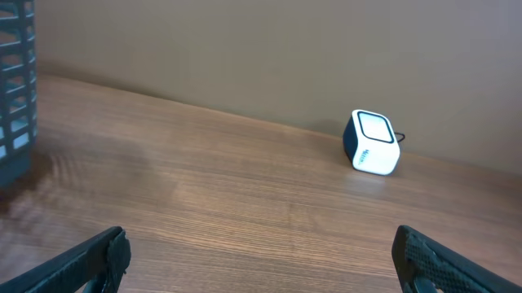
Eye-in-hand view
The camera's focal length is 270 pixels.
(1) How far should you strafe to line up with the basket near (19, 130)? A rough figure will do.
Solution: left: 27 cm
(2) If the hand keeps moving straight where it points, how far until the fingertips are level with the basket? A rough figure will do.
Solution: 20 cm
